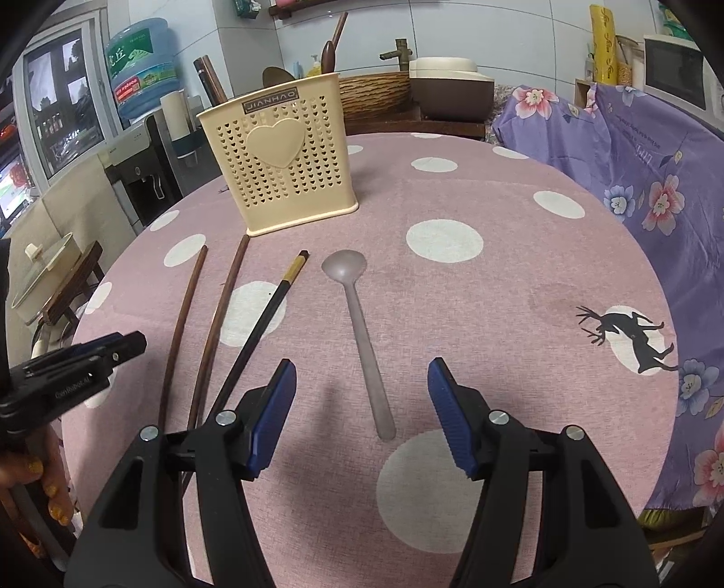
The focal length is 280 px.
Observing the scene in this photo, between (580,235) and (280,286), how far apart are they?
0.30 metres

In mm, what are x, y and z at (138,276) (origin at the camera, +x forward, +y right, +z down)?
(296, -313, -22)

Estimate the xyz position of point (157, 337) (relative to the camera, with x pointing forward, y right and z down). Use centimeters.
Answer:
(20.9, -19.3, 4.2)

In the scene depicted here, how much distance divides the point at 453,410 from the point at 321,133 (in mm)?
256

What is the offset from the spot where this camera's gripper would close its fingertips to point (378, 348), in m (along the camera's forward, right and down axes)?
(0.045, 0.009, -0.001)

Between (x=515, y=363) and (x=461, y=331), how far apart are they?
0.04 metres

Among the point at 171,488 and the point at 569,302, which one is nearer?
the point at 171,488

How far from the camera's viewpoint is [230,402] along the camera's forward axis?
157mm

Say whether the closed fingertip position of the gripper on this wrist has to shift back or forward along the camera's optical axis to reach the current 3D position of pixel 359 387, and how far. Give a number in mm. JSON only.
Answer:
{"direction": "forward", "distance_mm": 27}

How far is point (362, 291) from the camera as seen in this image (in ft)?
0.70

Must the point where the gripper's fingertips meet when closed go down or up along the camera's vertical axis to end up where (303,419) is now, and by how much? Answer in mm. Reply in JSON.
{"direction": "down", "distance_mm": 36}

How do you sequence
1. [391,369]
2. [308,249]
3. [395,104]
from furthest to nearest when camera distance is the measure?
[395,104]
[308,249]
[391,369]

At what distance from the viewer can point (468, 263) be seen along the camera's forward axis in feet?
0.71

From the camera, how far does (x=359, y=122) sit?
2.291 ft

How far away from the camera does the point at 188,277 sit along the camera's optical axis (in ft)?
0.88

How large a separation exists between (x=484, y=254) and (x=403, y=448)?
0.17 metres

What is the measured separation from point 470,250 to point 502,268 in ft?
0.11

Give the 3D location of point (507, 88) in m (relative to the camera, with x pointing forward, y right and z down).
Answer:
(0.610, 0.457, -0.644)

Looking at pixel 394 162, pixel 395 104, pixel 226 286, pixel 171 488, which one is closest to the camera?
pixel 171 488

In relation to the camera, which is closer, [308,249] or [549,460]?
[549,460]

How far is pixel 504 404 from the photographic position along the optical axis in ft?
0.43

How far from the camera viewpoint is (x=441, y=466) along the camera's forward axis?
4.59 inches

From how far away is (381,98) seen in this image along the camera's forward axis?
0.67 metres

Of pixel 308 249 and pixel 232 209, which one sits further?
pixel 232 209

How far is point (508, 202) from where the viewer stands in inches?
11.08

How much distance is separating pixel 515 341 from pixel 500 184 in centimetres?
24.9

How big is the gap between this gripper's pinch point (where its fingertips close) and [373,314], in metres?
0.07
